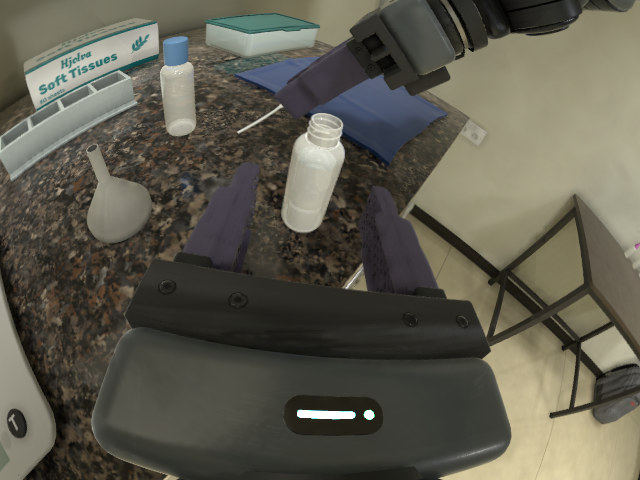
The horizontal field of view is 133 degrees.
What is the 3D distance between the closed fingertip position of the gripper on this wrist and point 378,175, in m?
0.131

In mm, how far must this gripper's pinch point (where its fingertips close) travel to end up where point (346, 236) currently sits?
65

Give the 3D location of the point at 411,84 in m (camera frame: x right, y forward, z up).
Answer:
(0.067, 0.173, 0.115)

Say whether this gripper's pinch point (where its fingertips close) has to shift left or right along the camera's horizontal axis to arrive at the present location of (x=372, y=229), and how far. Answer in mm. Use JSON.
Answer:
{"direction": "right", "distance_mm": 31}

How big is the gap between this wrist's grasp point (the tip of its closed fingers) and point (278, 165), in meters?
0.101

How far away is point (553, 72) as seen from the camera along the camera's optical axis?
67.6 cm

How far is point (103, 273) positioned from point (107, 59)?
14.64 inches

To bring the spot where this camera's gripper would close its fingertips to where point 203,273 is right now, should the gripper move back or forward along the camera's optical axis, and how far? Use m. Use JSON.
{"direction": "back", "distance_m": 0.088}

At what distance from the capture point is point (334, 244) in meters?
0.201

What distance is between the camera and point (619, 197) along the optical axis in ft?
2.332

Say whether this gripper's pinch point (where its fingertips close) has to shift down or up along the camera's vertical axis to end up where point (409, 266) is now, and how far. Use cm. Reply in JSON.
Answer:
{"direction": "down", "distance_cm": 3.4}

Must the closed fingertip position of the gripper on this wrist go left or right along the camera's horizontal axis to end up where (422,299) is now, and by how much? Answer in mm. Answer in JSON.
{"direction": "right", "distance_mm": 33}

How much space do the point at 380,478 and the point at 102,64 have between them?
20.40 inches

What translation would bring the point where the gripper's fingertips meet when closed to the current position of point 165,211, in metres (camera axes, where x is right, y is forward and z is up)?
(-0.112, 0.033, -0.003)

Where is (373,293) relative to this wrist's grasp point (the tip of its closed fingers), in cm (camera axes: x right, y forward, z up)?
(1.9, -8.0, -3.9)

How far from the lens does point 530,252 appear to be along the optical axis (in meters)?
1.139

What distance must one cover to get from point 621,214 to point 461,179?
0.900 meters

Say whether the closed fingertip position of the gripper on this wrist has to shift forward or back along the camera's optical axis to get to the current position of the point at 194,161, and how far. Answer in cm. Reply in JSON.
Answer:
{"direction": "forward", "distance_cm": 6.8}

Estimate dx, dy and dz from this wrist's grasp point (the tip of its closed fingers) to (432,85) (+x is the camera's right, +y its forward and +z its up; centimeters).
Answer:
(8.7, 1.8, 8.9)

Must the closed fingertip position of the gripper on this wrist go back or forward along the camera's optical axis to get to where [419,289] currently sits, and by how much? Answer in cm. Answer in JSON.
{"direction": "back", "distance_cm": 6.3}
